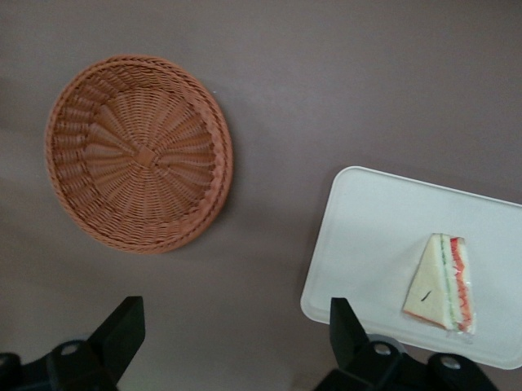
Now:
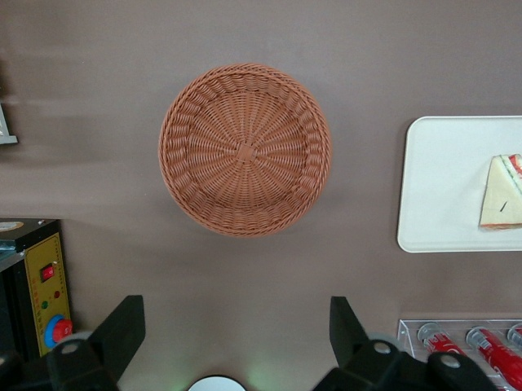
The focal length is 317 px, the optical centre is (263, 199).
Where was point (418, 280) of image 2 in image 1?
[318, 354]
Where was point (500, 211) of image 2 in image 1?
[421, 300]
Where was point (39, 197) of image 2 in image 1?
out of view
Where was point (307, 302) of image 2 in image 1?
[188, 343]
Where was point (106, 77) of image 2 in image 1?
[20, 40]
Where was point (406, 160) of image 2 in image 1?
[328, 211]
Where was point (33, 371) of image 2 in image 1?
on the gripper
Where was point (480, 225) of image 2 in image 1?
[403, 310]
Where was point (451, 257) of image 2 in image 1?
hidden
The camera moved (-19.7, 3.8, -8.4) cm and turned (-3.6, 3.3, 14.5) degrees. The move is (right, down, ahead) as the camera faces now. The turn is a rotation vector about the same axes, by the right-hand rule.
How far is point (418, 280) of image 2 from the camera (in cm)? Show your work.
Same point in image 1: (318, 354)
Lens distortion: small
With the camera's turn undone = (318, 354) rotated by (3.6, -3.3, -14.5) degrees = (331, 313)
Disparity in x = 331 - 418 = -87 px
Pixels from centre = 331 - 263 = 68 px
Depth = (focal length · move right - pixels from centre · move ahead) / disparity = (317 · (-19.7) - 68 · (-8.4)) / (-87) = (-6244.9 - (-571.2)) / (-87) = -5673.7 / (-87) = 65.2 cm
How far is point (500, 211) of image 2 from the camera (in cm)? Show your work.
Same point in image 1: (421, 300)
Lens distortion: small
With the camera's turn undone = (421, 300) rotated by (3.6, -3.3, -14.5) degrees = (414, 238)
Disparity in x = 414 - 500 = -86 px
Pixels from centre = 414 - 263 = 151 px
Depth = (focal length · move right - pixels from centre · move ahead) / disparity = (317 · (-19.7) - 151 · (-8.4)) / (-86) = (-6244.9 - (-1268.4)) / (-86) = -4976.5 / (-86) = 57.9 cm
